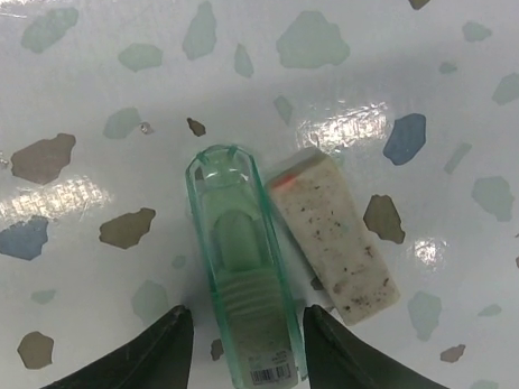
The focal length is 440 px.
Q1. Estimate the camera's range to the beige eraser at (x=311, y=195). Report lengths in m. Number only.
A1. 0.125

Q2. What's the sideways correction so the jaws line up with the beige eraser in m? Number only. Count right as positive.
A2. 0.019

